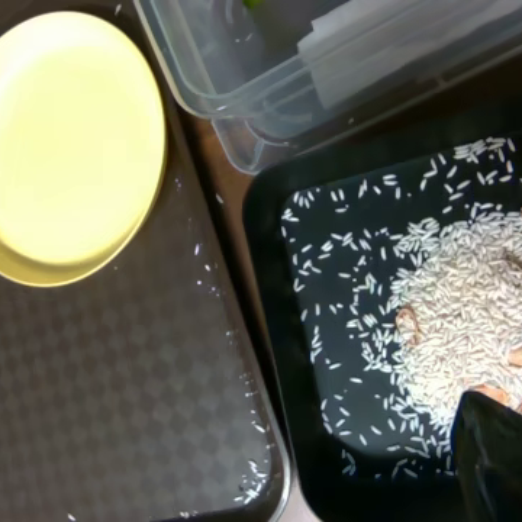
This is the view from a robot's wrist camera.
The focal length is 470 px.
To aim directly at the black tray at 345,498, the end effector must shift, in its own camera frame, down.
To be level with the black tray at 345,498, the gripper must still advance 10.6 cm.
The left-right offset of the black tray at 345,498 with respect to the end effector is 7.0 cm right.
